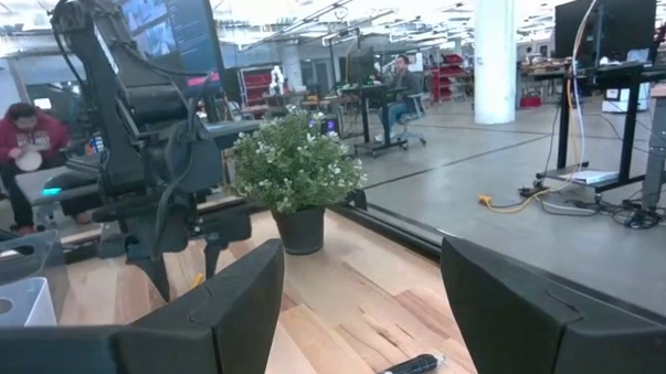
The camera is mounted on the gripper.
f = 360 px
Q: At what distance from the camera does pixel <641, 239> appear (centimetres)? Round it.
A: approximately 214cm
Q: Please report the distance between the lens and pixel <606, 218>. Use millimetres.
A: approximately 2456mm
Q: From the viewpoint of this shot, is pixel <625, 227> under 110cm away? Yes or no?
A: no
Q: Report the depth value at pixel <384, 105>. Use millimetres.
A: approximately 4955mm
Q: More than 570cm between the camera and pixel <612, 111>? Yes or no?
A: no
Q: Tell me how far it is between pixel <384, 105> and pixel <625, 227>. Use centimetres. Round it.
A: approximately 321cm
